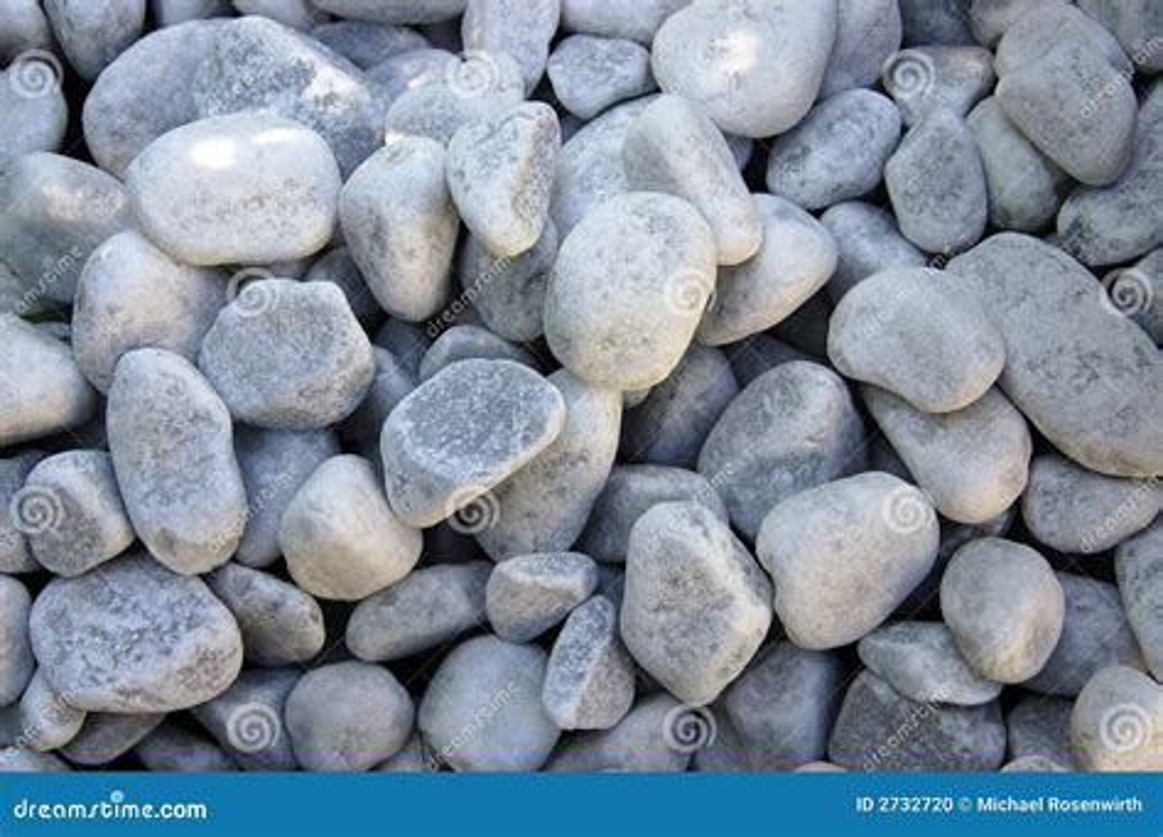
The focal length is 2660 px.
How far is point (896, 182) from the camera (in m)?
0.838
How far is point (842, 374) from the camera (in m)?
0.823
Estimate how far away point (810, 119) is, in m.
0.862
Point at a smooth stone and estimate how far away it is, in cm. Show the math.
Location: (175, 460)
Endpoints: (143, 349), (207, 570)
Size in pixels = sqrt((207 - 143)^2 + (570 - 349)^2) = 230 px
Real size: about 6.8 cm
Distance from the camera = focal length * real size / size in pixels = 2660 * 6.8 / 230 = 78.6 cm
